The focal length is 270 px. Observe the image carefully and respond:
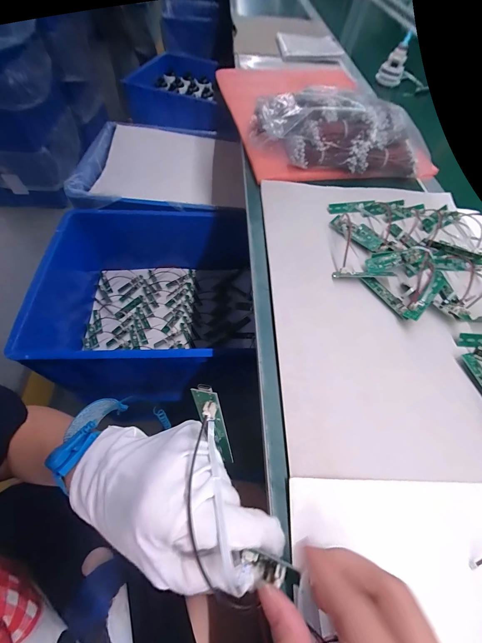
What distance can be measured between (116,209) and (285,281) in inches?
22.20

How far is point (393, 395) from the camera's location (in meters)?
0.305

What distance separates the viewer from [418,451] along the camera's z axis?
0.889 ft

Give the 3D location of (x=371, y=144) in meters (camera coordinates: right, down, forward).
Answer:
(0.233, -0.314, 0.475)

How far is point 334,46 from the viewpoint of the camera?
3.568 ft

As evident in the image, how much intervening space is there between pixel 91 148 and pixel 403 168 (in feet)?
3.011

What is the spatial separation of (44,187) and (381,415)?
5.741 feet

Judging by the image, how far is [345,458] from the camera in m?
0.259

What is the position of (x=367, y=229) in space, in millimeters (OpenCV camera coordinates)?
(202, -147, 425)

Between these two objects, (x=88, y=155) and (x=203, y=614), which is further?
(x=88, y=155)

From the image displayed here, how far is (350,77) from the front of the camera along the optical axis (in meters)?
0.825

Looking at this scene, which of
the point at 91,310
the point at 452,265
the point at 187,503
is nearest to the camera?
the point at 187,503

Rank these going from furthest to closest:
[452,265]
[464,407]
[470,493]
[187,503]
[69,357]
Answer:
1. [69,357]
2. [452,265]
3. [464,407]
4. [470,493]
5. [187,503]

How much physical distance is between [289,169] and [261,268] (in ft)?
0.832

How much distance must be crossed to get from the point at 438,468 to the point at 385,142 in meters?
0.526

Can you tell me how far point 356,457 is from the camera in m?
0.261

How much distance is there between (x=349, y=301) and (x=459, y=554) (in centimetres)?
26.3

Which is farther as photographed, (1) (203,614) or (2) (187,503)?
(1) (203,614)

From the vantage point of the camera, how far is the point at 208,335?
74.4cm

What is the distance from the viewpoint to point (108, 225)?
72.2 centimetres

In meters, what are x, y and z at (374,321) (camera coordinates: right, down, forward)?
(0.173, 0.000, 0.344)

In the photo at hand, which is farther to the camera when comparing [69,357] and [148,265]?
[148,265]

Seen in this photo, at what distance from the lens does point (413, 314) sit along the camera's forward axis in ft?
1.095
